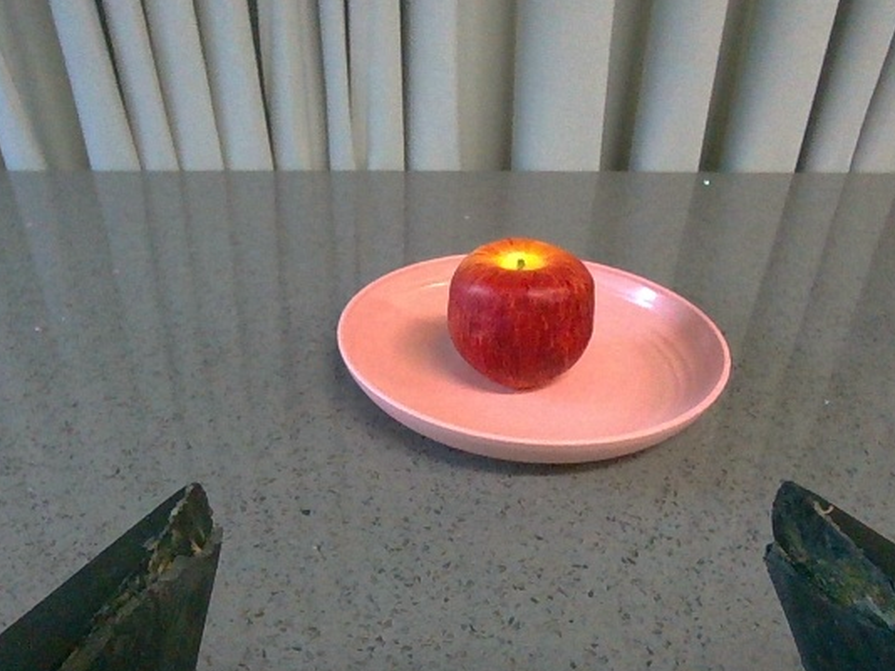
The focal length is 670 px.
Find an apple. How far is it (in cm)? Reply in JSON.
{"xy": [523, 292], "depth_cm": 29.8}
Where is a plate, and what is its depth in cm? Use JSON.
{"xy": [652, 368], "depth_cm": 35.0}
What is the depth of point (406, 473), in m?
0.29
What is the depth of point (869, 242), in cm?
54.3
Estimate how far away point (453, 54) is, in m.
0.66
